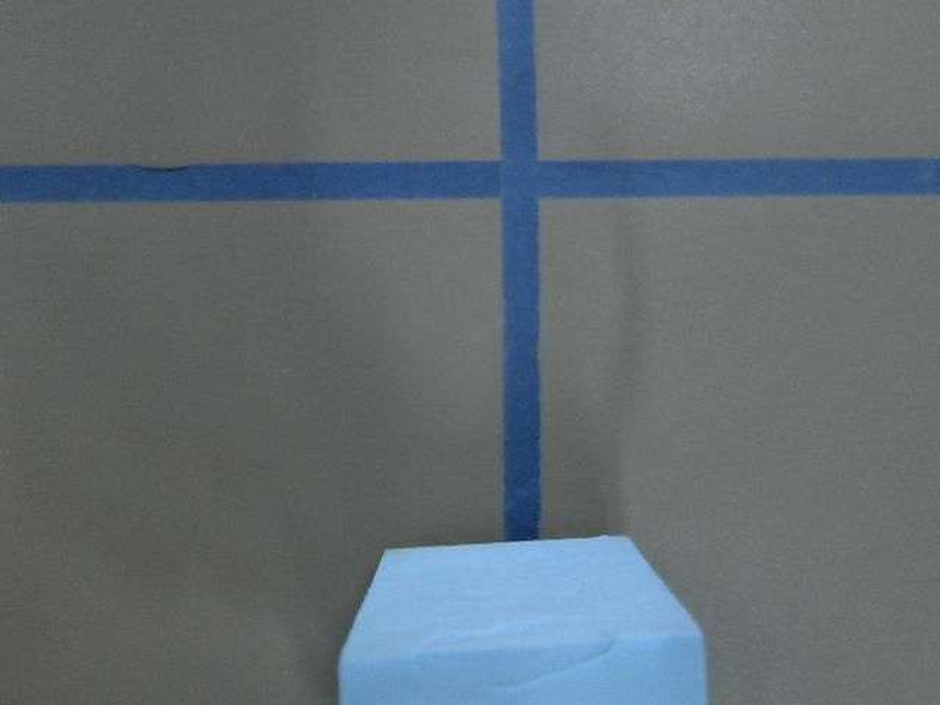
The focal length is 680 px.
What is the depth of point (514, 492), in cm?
18.2
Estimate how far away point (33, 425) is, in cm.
18.2
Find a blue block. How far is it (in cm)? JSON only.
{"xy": [569, 620], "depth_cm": 12.6}
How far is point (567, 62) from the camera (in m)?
0.183
